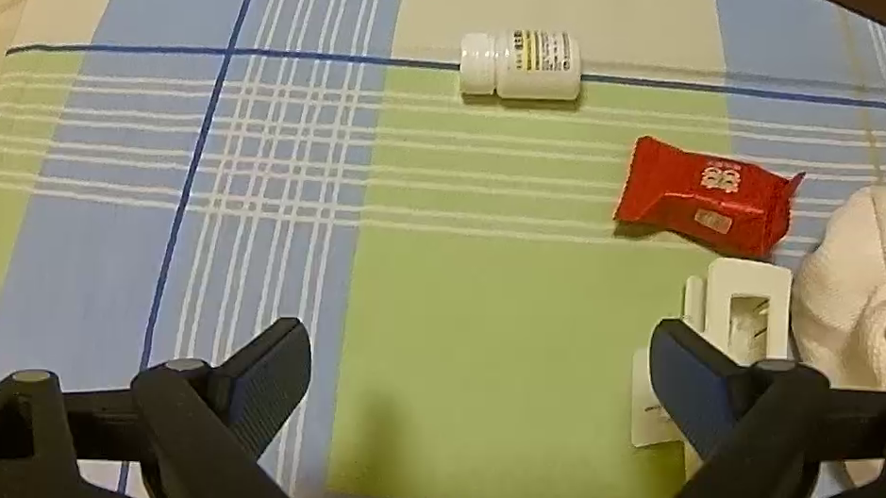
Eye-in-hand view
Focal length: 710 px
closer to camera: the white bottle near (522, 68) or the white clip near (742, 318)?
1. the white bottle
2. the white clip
2.
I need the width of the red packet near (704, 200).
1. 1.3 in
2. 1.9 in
1.
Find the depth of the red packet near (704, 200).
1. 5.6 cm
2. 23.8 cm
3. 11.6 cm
2.
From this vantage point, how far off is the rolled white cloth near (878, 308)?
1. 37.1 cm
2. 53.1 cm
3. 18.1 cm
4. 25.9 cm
3.
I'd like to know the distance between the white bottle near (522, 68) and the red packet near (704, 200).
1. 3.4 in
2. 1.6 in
1.
